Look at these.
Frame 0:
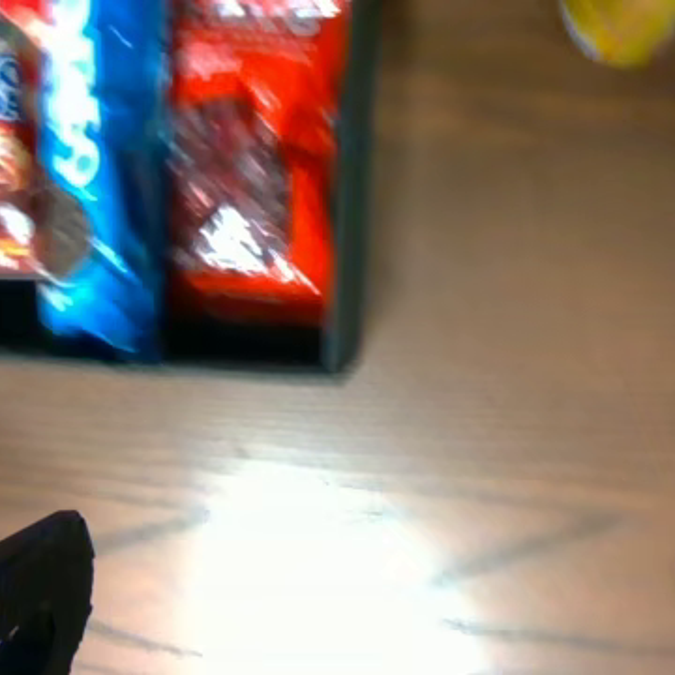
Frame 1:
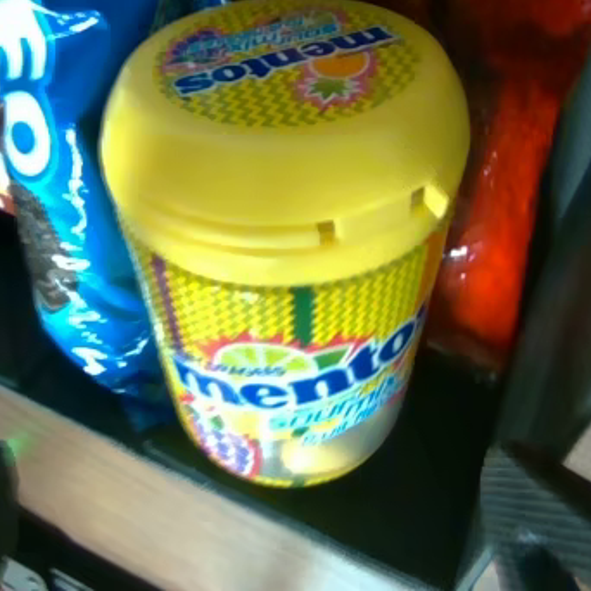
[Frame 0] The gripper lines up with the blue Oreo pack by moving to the left.
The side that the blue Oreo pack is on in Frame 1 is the left.
